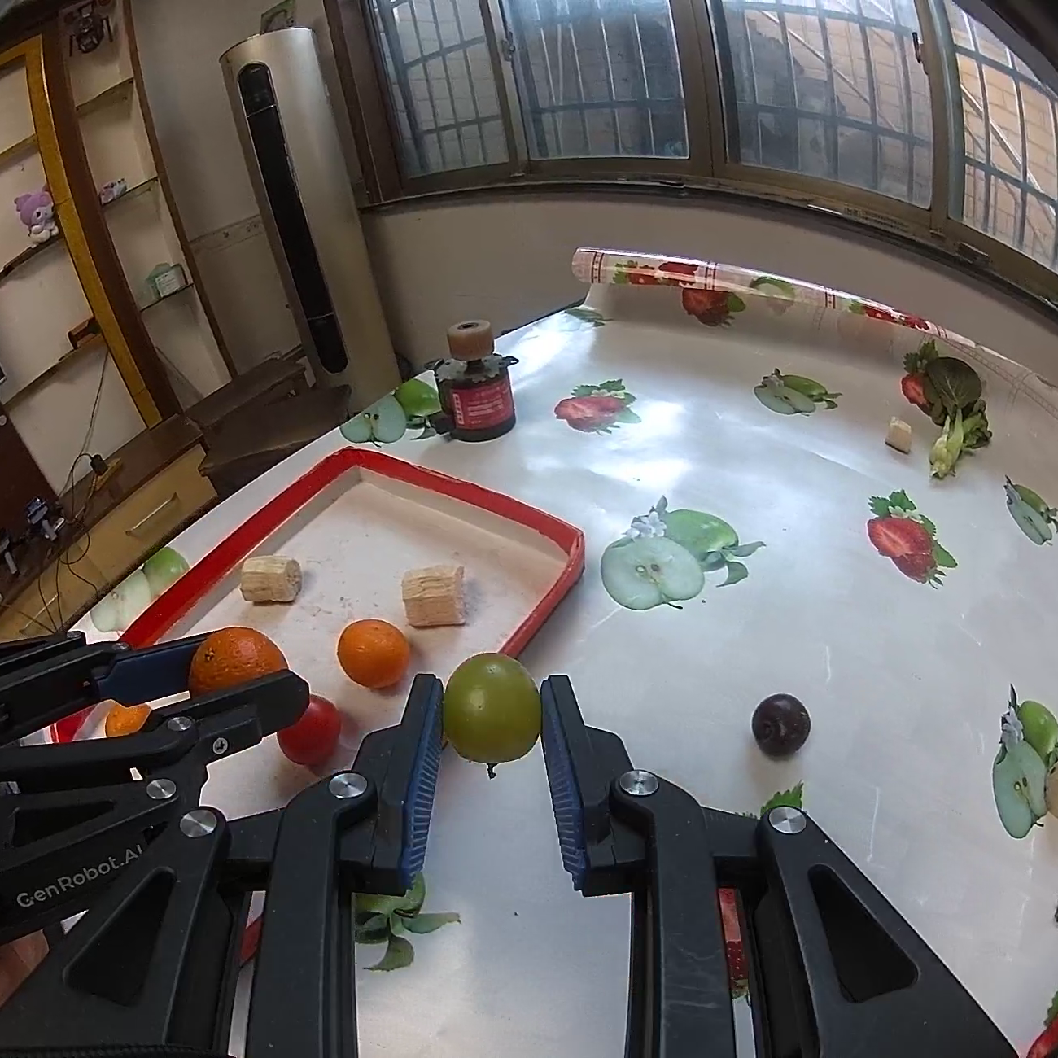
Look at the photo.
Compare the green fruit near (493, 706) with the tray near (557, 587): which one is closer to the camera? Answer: the green fruit
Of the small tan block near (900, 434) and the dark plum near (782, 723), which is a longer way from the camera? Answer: the small tan block
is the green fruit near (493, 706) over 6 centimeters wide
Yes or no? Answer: no
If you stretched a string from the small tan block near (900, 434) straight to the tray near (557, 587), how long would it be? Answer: 33.6 centimeters
